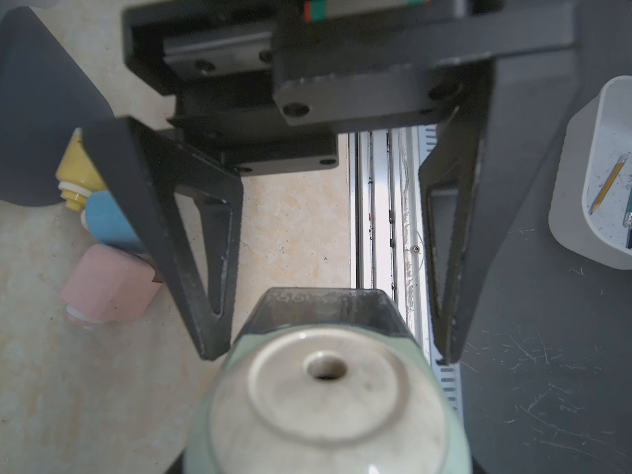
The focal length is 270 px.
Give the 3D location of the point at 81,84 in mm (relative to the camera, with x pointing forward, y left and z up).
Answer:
(312, 271, 163)

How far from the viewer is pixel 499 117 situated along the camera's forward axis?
0.062 metres

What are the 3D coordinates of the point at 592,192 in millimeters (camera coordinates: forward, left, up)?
(408, -420, 63)

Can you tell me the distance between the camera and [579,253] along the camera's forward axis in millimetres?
376

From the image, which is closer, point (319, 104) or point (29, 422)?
point (319, 104)

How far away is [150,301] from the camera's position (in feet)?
1.104

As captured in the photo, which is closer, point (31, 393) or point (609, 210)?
point (31, 393)

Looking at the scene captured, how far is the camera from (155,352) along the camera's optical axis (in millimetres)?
324

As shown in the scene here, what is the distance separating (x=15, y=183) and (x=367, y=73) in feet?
1.373

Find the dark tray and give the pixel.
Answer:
(325,308)

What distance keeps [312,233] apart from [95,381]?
1.042ft

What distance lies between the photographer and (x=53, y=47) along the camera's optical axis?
274mm

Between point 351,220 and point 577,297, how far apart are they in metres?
0.335

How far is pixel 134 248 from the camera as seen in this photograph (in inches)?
12.44

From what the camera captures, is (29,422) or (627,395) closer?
(29,422)

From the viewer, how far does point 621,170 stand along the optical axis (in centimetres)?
41.9

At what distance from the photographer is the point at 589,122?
379 millimetres

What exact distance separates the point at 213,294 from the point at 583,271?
50.8 cm
